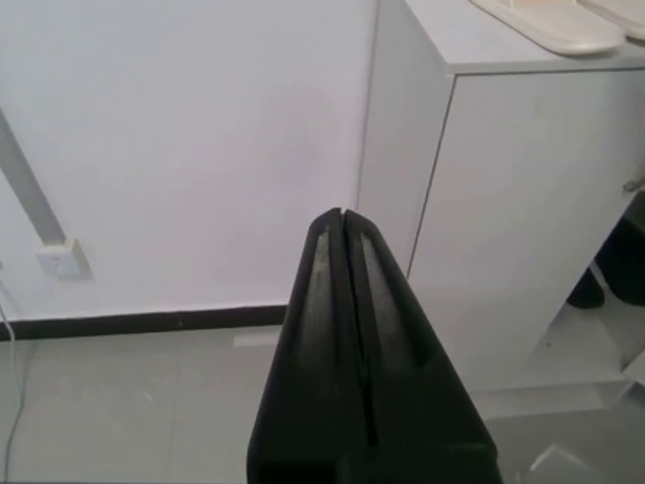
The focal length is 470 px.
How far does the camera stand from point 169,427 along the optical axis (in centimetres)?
90.3

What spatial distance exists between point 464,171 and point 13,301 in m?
0.919

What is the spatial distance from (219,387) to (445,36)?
792 mm

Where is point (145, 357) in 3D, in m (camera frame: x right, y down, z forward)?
(-0.381, 0.247, 0.995)

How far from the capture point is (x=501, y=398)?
0.957 m

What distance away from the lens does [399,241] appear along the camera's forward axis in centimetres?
56.1

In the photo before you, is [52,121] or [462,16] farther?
[52,121]

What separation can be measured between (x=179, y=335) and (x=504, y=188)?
79.1 centimetres

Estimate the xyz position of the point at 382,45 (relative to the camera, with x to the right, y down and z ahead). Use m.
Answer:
(0.074, -0.244, 0.588)

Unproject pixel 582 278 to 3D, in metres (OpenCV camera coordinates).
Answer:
(0.401, 0.056, 0.740)

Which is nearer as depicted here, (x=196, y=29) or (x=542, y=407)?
(x=196, y=29)

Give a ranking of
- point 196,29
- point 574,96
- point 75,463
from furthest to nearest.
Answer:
1. point 75,463
2. point 196,29
3. point 574,96

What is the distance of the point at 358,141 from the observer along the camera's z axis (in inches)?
29.33

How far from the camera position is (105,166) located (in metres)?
0.728

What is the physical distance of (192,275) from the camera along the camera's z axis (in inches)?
36.46

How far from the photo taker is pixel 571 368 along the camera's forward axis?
87.6 centimetres

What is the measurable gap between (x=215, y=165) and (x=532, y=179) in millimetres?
472

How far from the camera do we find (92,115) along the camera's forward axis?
26.23 inches

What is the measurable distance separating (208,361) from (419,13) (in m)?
0.793

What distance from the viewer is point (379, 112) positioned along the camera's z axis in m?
0.619

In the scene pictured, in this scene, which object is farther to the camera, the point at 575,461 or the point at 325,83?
the point at 575,461

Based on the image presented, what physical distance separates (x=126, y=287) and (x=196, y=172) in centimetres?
32.9

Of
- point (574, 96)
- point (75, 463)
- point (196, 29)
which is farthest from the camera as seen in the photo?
point (75, 463)
